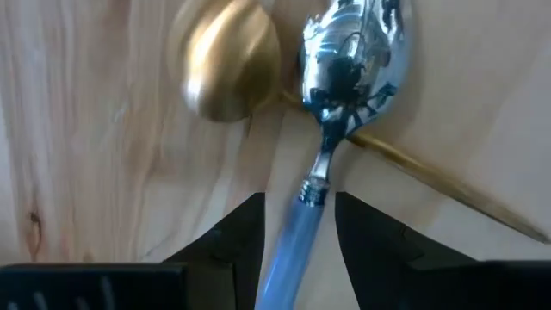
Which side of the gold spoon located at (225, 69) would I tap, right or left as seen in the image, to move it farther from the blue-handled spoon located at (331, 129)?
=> right
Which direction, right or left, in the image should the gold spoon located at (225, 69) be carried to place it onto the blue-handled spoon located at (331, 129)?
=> right
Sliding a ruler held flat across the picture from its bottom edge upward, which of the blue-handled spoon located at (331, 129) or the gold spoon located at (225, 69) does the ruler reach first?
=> the blue-handled spoon
